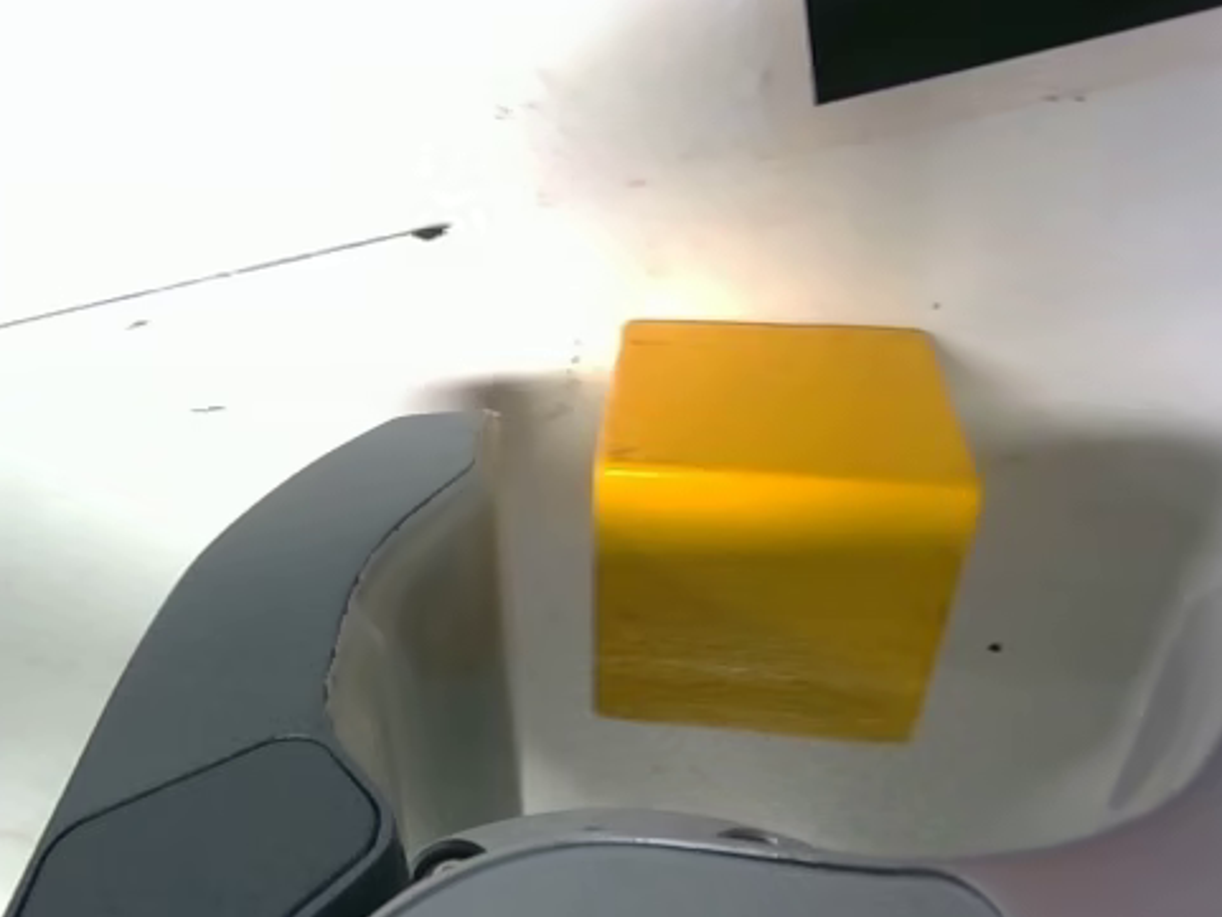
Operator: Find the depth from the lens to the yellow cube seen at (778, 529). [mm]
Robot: 110 mm
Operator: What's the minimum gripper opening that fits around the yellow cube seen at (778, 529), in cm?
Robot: 4.1 cm
